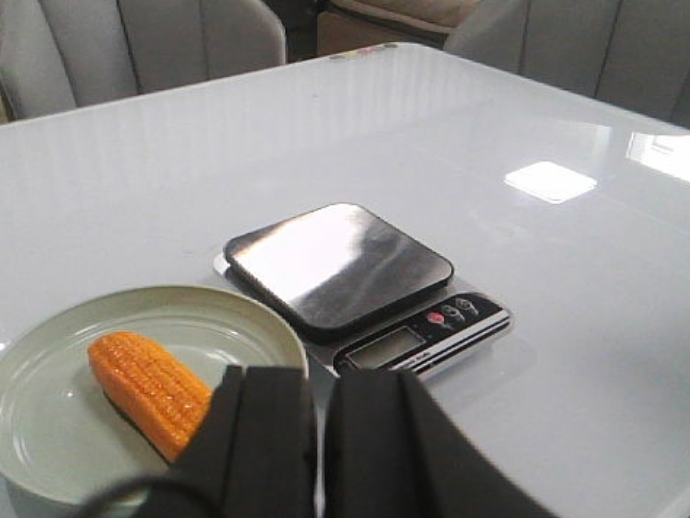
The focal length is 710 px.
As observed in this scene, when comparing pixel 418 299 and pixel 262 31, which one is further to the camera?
pixel 262 31

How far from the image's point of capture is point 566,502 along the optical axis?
1.346 feet

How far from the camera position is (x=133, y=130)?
2.785 ft

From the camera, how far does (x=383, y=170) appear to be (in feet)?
2.525

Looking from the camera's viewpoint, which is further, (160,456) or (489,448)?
(489,448)

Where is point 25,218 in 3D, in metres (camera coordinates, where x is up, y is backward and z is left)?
(0.038, -0.662, 0.299)

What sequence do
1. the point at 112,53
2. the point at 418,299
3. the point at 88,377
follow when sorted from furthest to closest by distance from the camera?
1. the point at 112,53
2. the point at 418,299
3. the point at 88,377

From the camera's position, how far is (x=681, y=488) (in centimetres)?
42.3

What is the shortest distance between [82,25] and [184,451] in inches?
47.83

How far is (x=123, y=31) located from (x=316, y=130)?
54.7cm

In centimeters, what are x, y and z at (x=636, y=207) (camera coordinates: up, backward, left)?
(5.1, -71.5, -28.7)

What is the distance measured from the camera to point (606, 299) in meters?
0.581

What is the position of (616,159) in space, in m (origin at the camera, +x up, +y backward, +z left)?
(0.112, -0.811, -0.303)

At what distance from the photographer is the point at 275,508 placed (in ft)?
0.261

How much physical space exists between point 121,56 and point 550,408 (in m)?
1.011

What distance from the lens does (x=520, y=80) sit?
40.87 inches

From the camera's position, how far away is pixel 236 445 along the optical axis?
3.55 inches

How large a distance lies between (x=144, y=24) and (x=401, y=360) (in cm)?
96.2

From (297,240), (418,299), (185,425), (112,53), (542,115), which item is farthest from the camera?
(112,53)

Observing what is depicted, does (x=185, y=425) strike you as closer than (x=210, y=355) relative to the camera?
Yes

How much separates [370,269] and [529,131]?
42.9 cm

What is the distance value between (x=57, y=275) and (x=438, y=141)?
45.8 cm

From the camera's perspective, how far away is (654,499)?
415 mm
